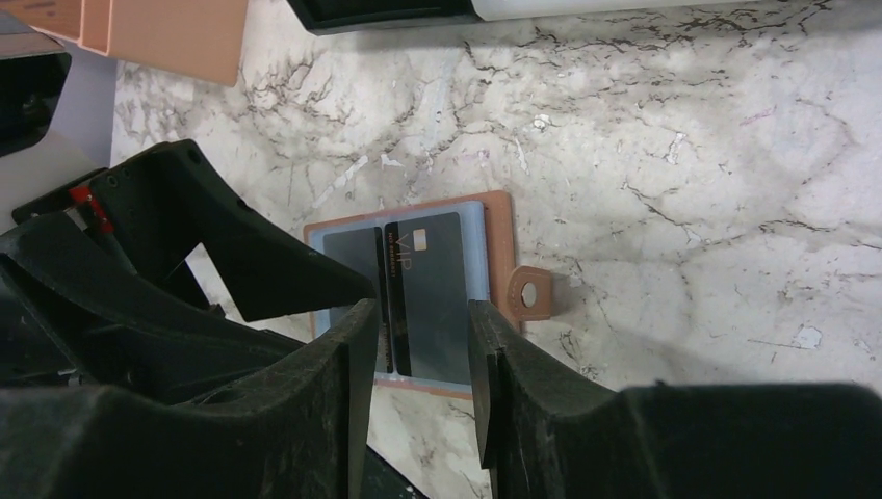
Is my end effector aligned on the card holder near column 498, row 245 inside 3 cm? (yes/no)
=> no
